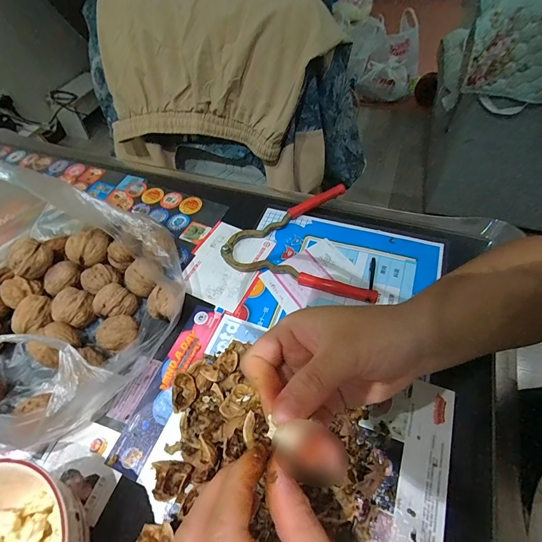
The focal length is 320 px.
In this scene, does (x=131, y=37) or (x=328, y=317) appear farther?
(x=131, y=37)

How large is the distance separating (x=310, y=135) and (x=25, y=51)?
195.6 cm

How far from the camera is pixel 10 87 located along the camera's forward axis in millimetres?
1720

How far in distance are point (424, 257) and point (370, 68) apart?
7.640ft

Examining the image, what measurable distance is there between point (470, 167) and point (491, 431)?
1161mm

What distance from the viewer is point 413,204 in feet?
5.165

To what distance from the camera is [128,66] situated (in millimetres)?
605

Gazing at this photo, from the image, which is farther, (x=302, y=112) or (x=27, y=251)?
(x=302, y=112)

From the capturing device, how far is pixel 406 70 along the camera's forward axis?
7.203 ft

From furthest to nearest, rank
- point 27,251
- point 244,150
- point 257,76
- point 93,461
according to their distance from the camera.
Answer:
point 244,150
point 257,76
point 27,251
point 93,461

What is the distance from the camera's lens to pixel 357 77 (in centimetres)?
214.3

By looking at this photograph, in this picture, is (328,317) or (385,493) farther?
(385,493)

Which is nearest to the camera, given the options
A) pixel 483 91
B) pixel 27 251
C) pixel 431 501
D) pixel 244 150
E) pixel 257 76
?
pixel 431 501

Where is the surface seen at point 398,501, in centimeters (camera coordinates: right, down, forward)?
(9.1, 16.4, 22.3)

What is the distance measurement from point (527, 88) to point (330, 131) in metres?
0.710

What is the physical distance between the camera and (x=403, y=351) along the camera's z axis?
167 millimetres

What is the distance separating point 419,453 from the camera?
240mm

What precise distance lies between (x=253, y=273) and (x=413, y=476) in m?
0.228

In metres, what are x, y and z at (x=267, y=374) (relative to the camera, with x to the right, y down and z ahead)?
(-0.002, 0.056, 0.170)

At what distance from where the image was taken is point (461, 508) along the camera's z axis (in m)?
0.282

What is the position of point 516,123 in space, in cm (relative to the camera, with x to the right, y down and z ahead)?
(77.9, -46.7, 99.9)

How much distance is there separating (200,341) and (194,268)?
0.091 meters

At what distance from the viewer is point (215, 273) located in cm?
35.5
